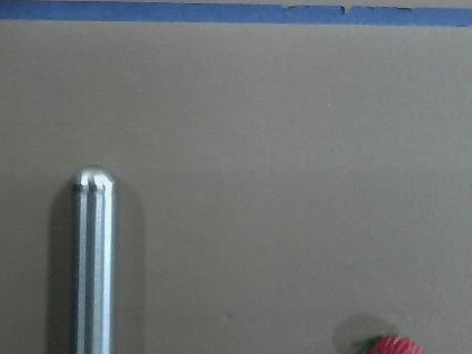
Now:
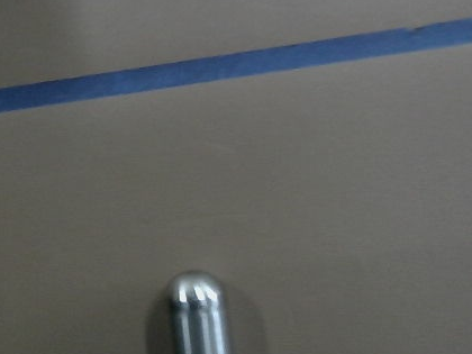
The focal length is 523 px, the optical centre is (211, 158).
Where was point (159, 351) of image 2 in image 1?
[60, 227]
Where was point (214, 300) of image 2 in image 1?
[108, 187]
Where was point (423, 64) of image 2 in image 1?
[289, 34]
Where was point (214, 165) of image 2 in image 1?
[122, 87]
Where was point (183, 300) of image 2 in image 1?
[85, 183]
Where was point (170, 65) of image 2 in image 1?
[98, 3]
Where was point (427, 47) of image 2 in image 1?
[294, 22]
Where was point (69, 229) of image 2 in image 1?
out of view
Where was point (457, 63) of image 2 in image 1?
[314, 38]
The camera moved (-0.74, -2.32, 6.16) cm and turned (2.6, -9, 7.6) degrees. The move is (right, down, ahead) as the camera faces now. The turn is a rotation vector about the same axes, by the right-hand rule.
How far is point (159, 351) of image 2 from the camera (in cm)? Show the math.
Same point in image 1: (60, 227)
Lens distortion: small
Without the rotation = (60, 227) rotated by (-2.6, 9, -7.6) degrees = (156, 262)
Parallax in y = 262 − 351 = -89 px
Pixels from centre = 262 − 158 = 104 px
Depth = (focal length × move down − pixels from centre × move ahead) / parallax = (523 × (-2.32) − 104 × 6.16) / (-89) = (-1213.36 − 640.64) / (-89) = -1854 / (-89) = 20.8 cm
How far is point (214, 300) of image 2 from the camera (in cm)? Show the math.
Same point in image 1: (108, 187)
Lens distortion: small
Without the rotation = (108, 187) rotated by (-2.6, 9, -7.6) degrees = (197, 218)
Parallax in y = 218 − 300 = -82 px
Pixels from centre = 218 − 158 = 60 px
Depth = (focal length × move down − pixels from centre × move ahead) / parallax = (523 × (-2.32) − 60 × 6.16) / (-82) = (-1213.36 − 369.6) / (-82) = -1582.96 / (-82) = 19.3 cm
